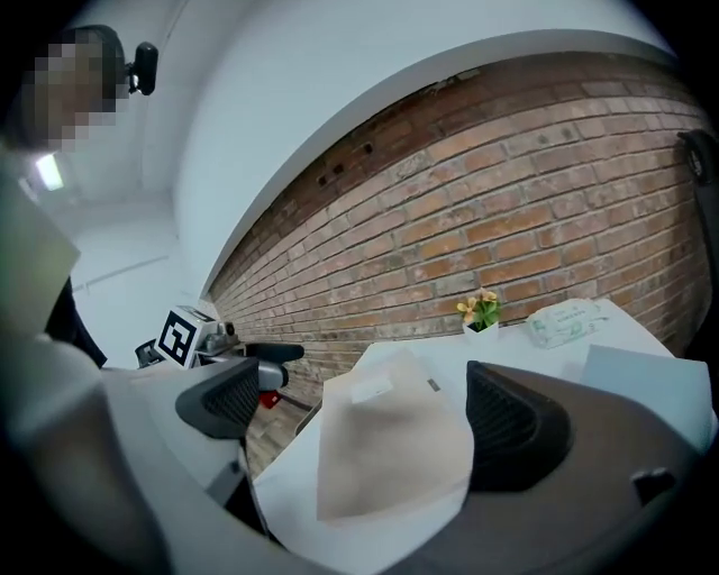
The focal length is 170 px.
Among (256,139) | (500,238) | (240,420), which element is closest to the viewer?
(240,420)

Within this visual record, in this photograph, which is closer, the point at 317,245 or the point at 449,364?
the point at 449,364

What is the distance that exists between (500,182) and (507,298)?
299 millimetres

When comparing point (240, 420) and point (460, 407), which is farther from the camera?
point (460, 407)

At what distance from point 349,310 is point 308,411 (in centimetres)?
127.7

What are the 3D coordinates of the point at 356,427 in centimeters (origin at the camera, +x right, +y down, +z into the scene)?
(-0.6, 25.3, 24.4)

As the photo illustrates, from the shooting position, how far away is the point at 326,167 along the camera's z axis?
515 millimetres

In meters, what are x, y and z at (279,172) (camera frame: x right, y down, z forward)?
(-0.256, -0.349, 0.455)

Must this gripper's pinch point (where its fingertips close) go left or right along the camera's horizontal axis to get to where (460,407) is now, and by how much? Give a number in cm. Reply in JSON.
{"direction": "right", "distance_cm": 19.9}

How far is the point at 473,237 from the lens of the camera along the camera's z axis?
381 millimetres

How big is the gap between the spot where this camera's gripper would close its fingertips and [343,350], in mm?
707

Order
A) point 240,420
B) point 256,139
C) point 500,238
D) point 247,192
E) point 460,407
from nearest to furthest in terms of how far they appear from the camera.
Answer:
point 240,420 → point 460,407 → point 500,238 → point 256,139 → point 247,192

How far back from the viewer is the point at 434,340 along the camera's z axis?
1.635 ft

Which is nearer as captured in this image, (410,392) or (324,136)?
(410,392)

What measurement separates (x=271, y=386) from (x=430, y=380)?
0.276 metres

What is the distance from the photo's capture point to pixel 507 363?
0.285 metres

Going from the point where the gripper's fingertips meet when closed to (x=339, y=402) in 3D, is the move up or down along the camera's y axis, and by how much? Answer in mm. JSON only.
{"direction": "down", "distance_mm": 204}

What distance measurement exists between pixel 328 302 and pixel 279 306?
398 millimetres

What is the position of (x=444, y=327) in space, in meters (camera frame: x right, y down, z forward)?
(0.263, 0.140, 0.488)

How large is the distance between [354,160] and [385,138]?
0.380 ft

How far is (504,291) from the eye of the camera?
0.374m

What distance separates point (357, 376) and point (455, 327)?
0.323 m

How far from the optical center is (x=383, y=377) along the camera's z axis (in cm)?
34.7

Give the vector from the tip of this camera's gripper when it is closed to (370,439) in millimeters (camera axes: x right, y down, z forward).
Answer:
(23, 197, 106)

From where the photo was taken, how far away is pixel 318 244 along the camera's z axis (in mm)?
633

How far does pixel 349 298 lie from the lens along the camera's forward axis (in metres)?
0.636

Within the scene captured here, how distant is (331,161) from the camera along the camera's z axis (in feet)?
1.633
